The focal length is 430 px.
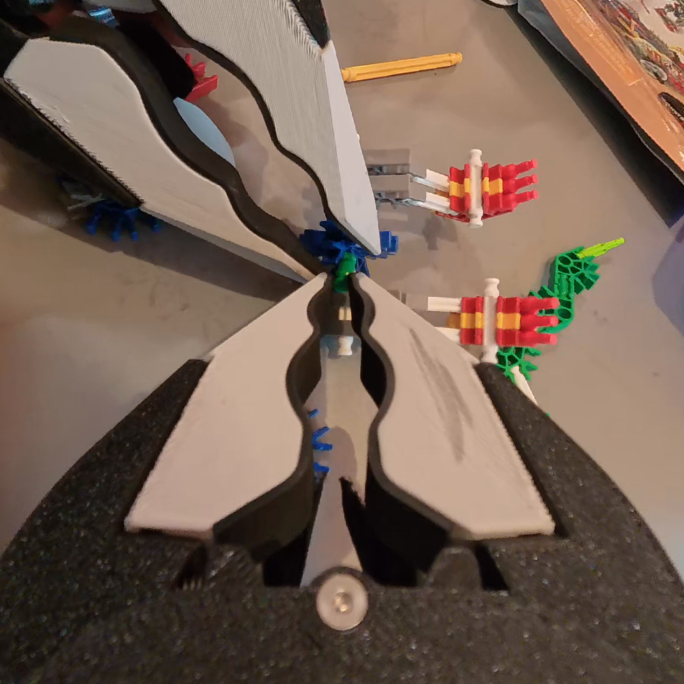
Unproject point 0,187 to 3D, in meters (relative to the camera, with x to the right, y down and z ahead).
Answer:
(-0.118, -0.053, 0.148)

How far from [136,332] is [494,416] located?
123 millimetres

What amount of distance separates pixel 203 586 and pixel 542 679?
0.042 m

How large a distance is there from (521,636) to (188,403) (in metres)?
0.065

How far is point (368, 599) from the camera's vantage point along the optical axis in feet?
0.175

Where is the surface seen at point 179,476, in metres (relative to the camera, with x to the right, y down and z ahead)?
(-0.027, 0.022, 0.072)

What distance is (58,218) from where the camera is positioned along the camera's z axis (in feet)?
0.498

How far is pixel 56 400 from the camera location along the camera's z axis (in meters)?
0.138

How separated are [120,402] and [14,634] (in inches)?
3.87

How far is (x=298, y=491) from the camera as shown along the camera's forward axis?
0.231 ft

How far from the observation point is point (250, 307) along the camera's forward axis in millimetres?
168

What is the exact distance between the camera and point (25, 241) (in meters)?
0.146

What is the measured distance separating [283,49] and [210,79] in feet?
0.329

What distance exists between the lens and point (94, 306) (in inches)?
5.86

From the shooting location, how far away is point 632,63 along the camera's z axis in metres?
0.281

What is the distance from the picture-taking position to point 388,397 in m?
0.090

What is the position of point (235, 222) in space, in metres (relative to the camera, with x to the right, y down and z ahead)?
(-0.032, -0.036, 0.131)
